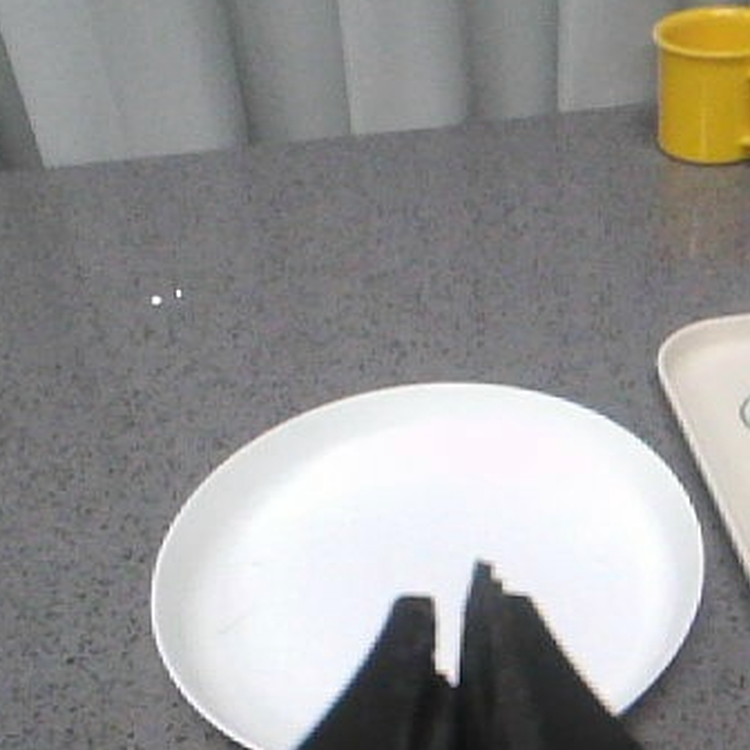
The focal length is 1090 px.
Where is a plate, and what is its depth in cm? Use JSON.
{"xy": [373, 496], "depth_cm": 42.8}
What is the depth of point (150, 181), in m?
0.682
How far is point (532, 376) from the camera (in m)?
0.483
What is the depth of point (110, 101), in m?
0.682
